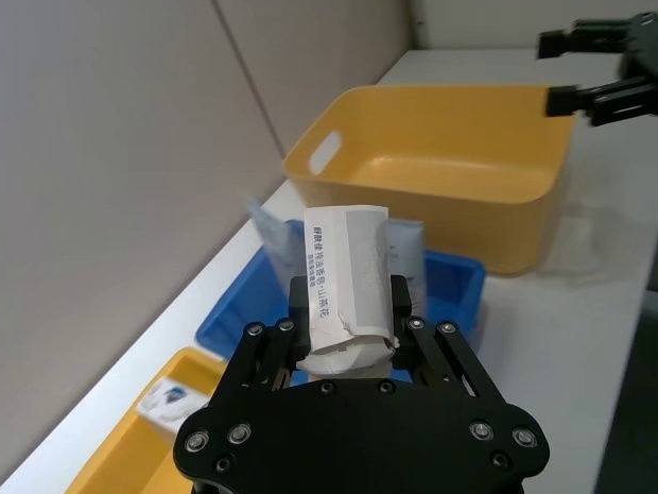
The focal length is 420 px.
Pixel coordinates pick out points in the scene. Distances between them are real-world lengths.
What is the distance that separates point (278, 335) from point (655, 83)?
0.877 ft

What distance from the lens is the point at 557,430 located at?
1.094 ft

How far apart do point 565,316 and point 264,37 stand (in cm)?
49.3

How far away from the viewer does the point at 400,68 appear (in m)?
0.866

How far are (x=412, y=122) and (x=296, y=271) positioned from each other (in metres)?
0.313

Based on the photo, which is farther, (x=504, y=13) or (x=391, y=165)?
(x=504, y=13)

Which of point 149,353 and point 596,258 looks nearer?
point 596,258

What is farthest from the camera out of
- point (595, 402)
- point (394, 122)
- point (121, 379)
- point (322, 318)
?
point (394, 122)

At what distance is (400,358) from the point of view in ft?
0.494

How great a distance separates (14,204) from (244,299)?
226mm

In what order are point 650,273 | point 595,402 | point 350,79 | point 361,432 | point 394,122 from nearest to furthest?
point 361,432, point 595,402, point 650,273, point 394,122, point 350,79

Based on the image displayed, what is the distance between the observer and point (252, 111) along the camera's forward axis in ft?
1.870

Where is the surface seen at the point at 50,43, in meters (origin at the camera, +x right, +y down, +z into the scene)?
(-0.233, -0.170, 0.346)

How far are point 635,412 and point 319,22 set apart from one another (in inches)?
40.48

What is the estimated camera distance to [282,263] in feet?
1.236

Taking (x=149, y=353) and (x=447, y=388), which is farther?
(x=149, y=353)

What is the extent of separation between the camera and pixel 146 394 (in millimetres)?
360

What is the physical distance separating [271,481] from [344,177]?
0.536 meters

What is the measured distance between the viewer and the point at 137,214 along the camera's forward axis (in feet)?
1.511

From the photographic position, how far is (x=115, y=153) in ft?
1.378

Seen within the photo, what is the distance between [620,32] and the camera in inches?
11.48

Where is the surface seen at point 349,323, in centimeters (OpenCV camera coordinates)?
(0.7, 2.7, 14.8)

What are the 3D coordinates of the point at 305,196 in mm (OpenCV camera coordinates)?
(-29, -61, 501)
